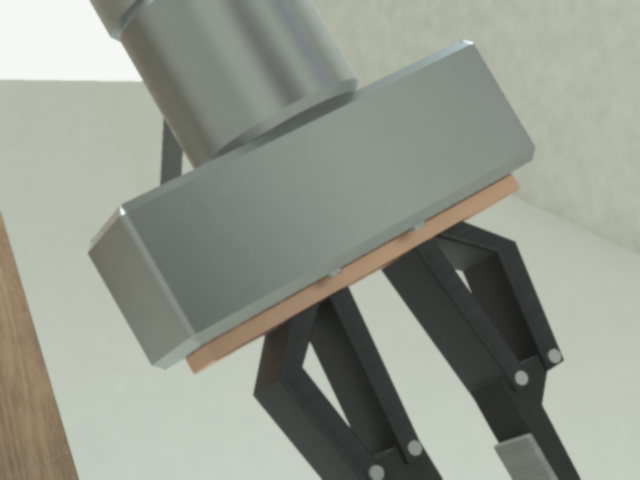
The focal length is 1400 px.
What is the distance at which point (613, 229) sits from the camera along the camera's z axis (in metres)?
4.399

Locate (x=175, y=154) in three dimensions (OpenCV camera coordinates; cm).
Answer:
(-40.2, -23.8, 391.3)

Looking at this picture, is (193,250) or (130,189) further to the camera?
(130,189)

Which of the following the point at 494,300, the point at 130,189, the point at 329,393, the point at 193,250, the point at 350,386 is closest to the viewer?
the point at 193,250

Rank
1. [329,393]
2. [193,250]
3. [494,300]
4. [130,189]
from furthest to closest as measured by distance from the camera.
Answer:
[130,189] → [329,393] → [494,300] → [193,250]

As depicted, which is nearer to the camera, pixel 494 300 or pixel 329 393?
pixel 494 300

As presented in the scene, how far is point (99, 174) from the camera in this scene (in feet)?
15.147

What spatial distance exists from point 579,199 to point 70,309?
5.861 ft

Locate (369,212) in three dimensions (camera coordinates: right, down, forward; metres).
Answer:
(0.015, -0.008, 0.429)

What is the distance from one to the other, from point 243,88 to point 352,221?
52 millimetres

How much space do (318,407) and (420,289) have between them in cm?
6.0

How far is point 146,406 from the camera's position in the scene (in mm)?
3066

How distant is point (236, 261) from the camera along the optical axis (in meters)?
0.408

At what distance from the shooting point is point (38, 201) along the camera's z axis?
169.48 inches

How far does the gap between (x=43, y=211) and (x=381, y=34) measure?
169.5cm

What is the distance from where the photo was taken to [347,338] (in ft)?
1.389

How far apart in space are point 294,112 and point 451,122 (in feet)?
0.188

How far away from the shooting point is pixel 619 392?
10.990 ft

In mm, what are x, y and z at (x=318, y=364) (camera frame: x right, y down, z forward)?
(-4, 297, 3351)

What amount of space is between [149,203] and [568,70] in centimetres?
421.1

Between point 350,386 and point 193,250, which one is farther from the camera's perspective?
point 350,386

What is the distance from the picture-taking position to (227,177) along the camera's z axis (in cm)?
41.4

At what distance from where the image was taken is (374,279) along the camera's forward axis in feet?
12.867
